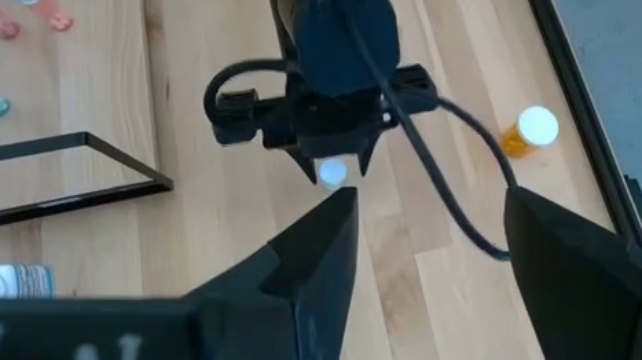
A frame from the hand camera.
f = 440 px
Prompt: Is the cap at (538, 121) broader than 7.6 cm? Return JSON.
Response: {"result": false}

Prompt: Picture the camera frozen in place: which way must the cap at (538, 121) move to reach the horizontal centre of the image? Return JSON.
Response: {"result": "left"}

